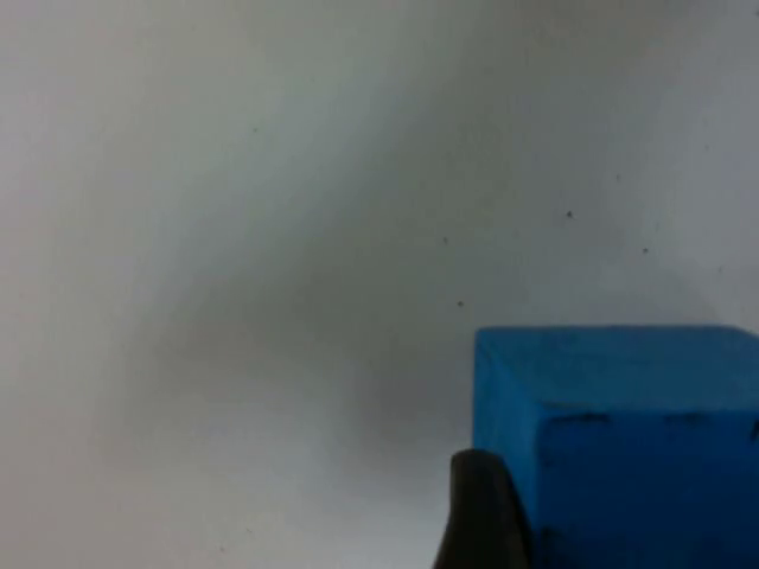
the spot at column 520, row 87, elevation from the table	0 mm
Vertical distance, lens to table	140 mm
